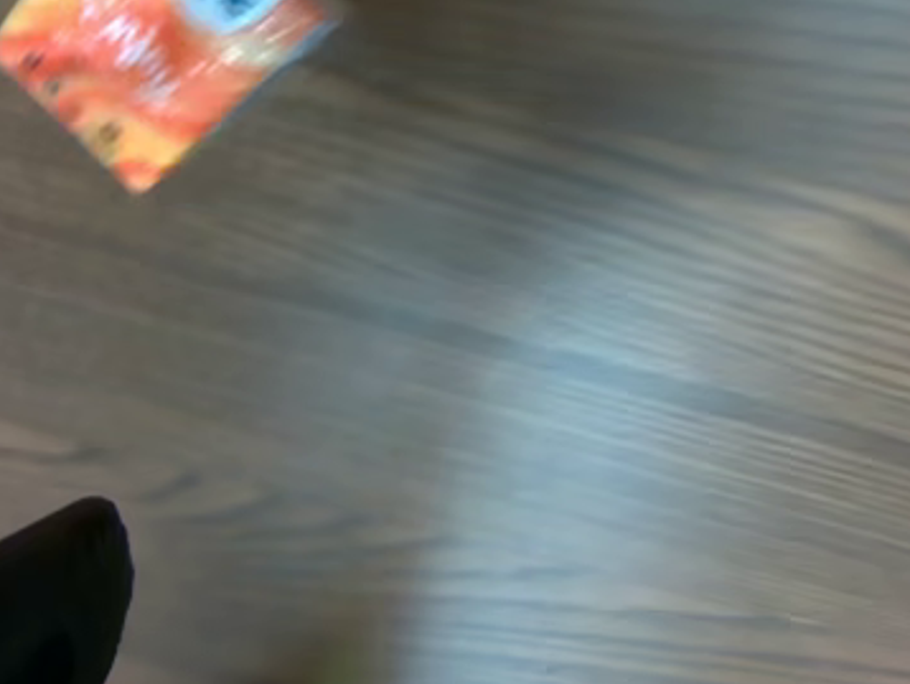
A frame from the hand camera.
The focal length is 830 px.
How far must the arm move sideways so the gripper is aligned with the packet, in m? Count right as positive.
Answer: -0.087
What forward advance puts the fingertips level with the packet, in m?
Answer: 0.129
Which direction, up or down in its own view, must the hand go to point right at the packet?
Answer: up
